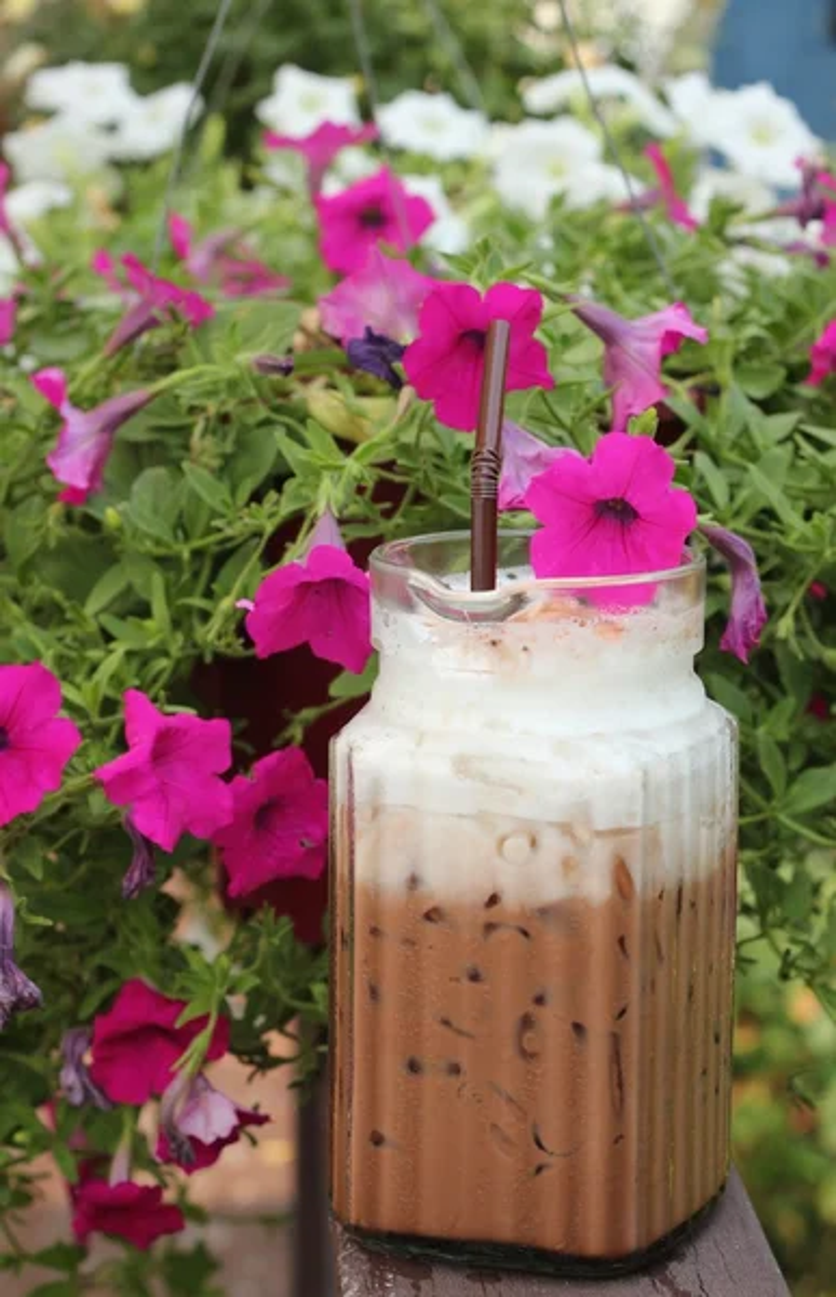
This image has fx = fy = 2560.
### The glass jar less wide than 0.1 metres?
yep

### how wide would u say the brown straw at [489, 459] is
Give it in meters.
0.006

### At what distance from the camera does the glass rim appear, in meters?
0.504

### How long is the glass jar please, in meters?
0.148

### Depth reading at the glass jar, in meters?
0.509

